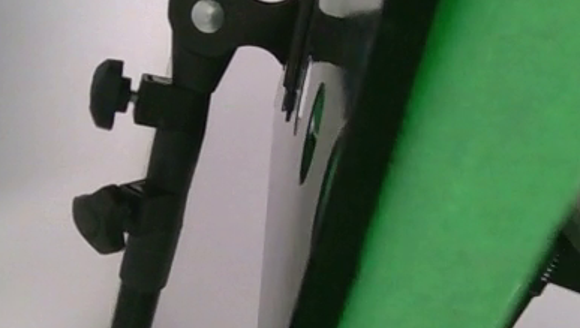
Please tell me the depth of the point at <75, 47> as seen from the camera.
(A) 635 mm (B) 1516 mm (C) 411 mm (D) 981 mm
(A)
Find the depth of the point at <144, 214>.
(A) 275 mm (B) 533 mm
(A)
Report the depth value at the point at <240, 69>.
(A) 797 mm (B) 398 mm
(A)
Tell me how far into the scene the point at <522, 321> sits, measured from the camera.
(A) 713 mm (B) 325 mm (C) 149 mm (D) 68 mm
(A)
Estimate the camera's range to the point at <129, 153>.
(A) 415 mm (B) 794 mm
(B)
